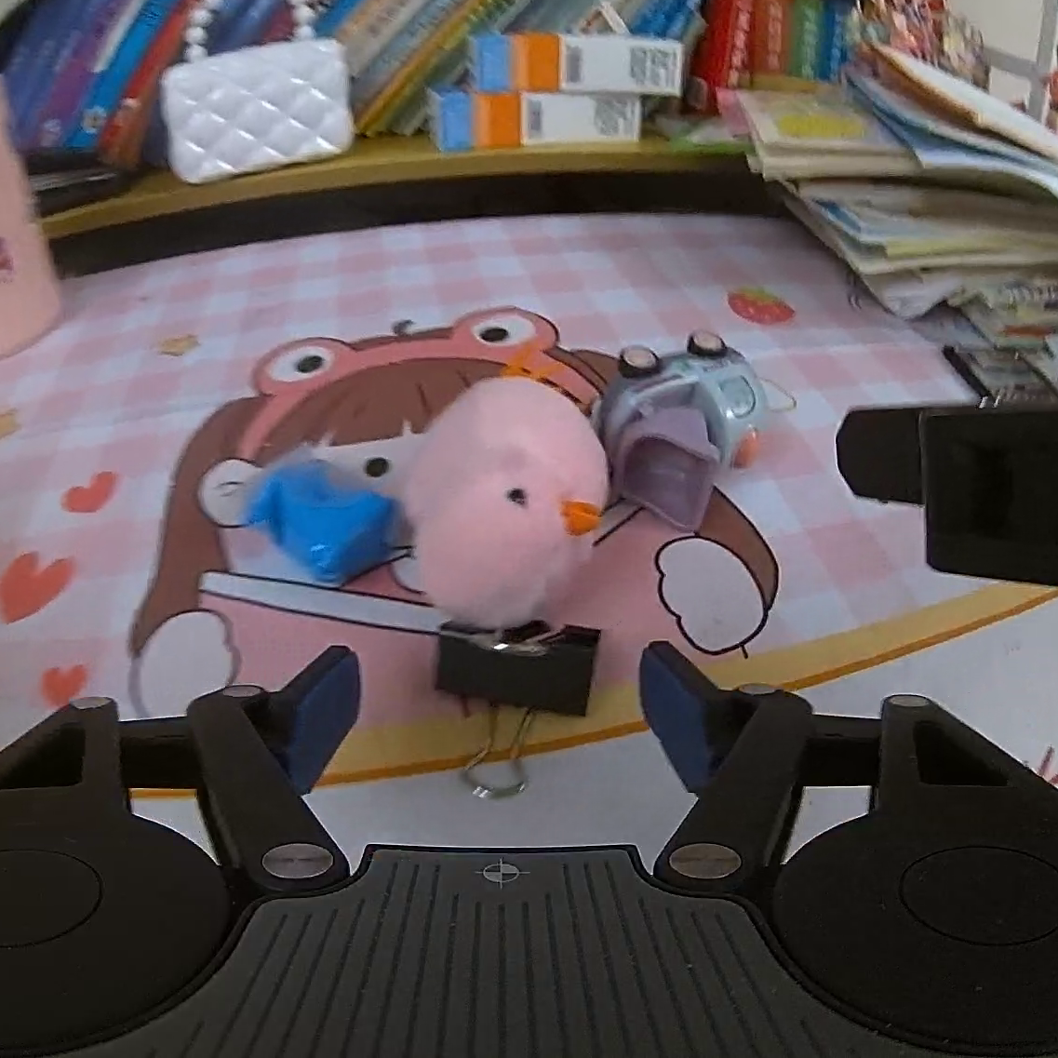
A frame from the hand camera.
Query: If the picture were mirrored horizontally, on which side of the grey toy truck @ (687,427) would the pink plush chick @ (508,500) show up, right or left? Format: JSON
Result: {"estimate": "right"}
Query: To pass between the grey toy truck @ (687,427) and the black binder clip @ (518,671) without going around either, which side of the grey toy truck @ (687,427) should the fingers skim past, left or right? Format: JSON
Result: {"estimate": "left"}
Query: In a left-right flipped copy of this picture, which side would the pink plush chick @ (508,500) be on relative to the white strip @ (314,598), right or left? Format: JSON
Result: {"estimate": "left"}
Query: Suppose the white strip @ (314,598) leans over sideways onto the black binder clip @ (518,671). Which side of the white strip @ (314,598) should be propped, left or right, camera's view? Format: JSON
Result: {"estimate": "right"}
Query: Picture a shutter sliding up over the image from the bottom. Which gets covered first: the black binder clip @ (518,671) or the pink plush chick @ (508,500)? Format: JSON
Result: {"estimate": "the black binder clip"}
